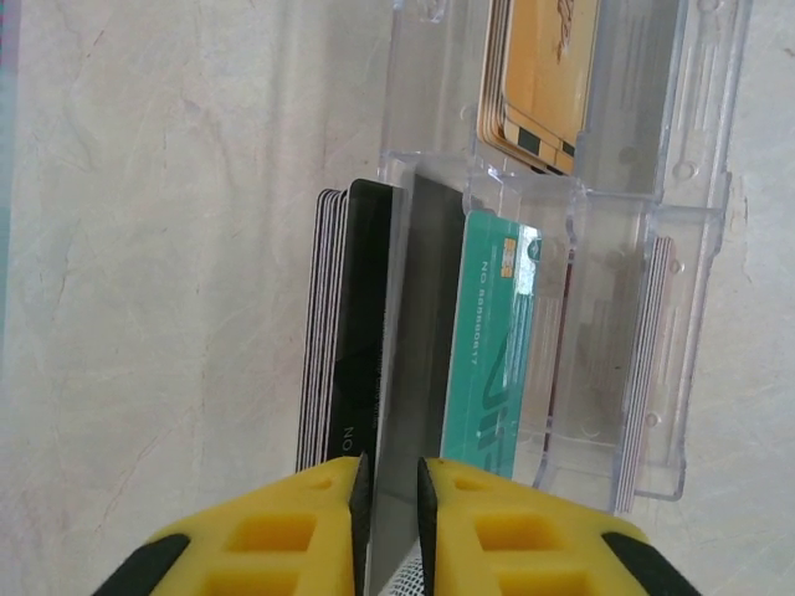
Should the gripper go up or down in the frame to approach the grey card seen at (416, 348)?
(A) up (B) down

(A) up

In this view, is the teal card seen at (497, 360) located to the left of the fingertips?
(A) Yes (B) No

(B) No

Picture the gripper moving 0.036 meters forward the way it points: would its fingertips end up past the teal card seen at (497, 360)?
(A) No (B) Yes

(A) No

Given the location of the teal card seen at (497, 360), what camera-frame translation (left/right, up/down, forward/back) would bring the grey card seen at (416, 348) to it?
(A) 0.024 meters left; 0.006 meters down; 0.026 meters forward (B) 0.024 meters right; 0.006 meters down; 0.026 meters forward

(B) 0.024 meters right; 0.006 meters down; 0.026 meters forward

